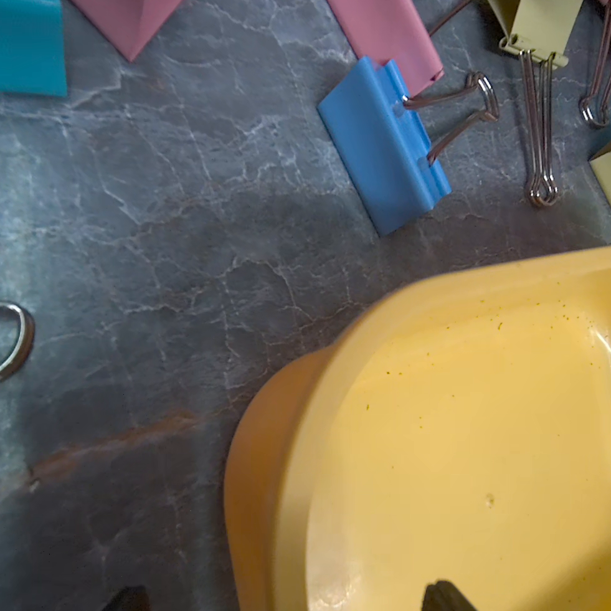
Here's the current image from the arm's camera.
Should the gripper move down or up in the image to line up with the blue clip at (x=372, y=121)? up
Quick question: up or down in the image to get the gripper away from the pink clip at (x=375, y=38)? down
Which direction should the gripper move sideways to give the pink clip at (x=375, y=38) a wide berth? left
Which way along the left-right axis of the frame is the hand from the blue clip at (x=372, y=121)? left
